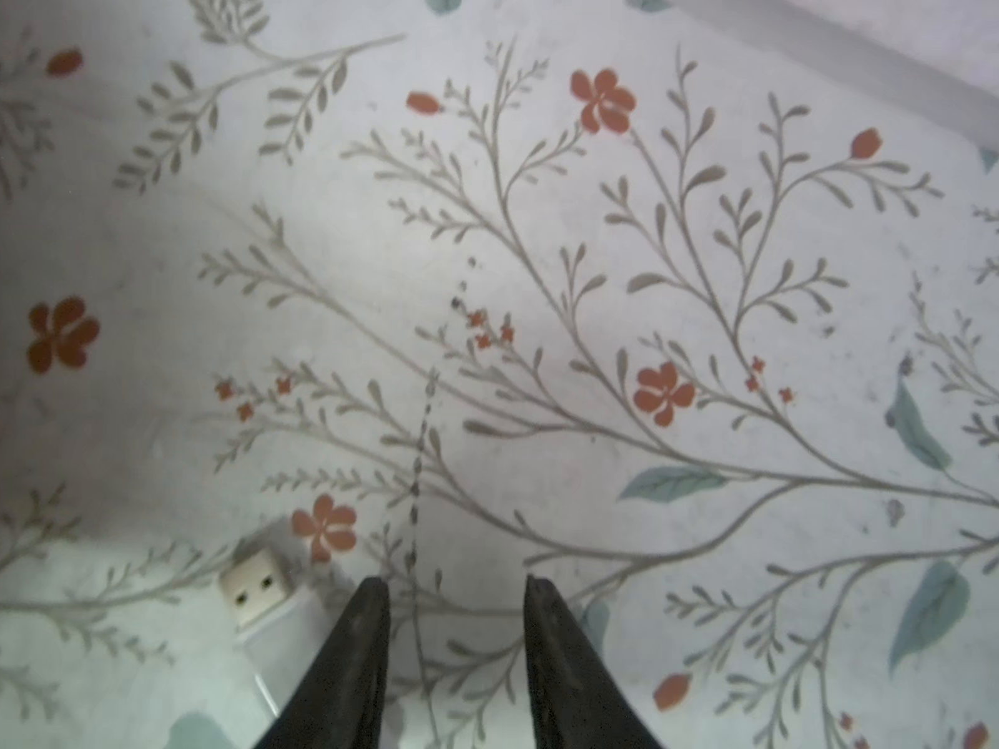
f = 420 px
TCP aim correction toward the plug at (256,586) (centimeters; count right and up as positive) = (-5, 0)
